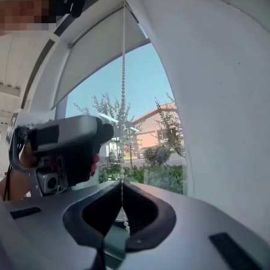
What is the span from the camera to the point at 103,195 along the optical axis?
0.234ft

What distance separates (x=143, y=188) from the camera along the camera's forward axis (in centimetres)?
8.7

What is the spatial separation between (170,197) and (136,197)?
3.2 cm

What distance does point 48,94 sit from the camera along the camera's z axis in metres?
0.513

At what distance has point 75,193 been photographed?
6.4 cm

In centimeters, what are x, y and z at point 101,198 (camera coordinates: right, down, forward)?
(-2.8, 5.6, 6.8)

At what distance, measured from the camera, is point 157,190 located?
0.266ft

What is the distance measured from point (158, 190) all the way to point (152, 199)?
1.7 cm

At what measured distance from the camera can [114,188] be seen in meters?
0.086

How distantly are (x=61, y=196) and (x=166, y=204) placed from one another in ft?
0.276

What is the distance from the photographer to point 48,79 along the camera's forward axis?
1.677ft

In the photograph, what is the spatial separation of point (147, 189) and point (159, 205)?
2.5 centimetres

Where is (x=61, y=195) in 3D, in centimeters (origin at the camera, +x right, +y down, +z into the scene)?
(-6.0, 5.1, 5.4)

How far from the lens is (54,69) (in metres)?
0.551

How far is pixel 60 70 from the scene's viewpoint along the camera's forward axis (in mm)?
602

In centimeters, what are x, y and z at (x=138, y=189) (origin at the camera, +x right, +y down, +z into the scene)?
(0.4, 5.4, 8.3)
